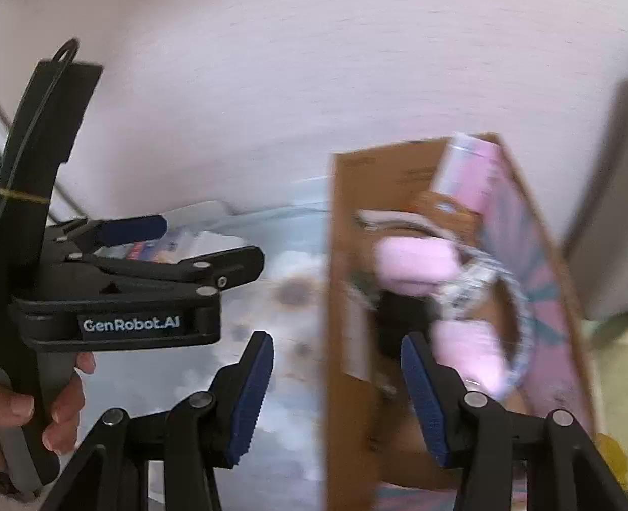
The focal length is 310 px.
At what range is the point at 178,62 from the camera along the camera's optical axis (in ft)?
0.818

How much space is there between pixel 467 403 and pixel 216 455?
0.065 metres

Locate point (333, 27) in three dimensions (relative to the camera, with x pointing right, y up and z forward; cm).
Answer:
(1.4, 19.9, 22.0)

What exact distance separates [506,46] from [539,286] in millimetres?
224

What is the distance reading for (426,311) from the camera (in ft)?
0.745

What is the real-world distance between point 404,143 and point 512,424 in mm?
244

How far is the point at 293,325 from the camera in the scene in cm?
29.3

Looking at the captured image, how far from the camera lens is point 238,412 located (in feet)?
0.243

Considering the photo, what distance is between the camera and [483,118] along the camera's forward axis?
275 millimetres

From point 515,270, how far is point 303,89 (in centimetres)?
25.3

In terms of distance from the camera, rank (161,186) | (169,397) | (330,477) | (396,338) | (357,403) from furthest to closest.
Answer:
(161,186), (169,397), (396,338), (357,403), (330,477)

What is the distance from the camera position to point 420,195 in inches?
11.61

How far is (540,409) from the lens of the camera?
16.1 centimetres

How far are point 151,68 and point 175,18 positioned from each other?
0.211 ft

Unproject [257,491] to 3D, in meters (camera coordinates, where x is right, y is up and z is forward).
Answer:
(-0.051, -0.199, 0.206)

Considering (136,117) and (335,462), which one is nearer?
(335,462)

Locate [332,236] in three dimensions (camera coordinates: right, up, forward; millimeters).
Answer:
(13, 13, 221)

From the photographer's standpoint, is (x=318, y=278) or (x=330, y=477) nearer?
(x=330, y=477)

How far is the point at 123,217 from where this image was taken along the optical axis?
449 millimetres

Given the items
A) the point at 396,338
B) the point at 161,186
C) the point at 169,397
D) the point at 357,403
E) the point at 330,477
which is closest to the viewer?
the point at 330,477

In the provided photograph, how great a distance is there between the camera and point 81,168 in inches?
14.28

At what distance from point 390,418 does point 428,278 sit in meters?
0.112

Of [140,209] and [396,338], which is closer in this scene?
[396,338]
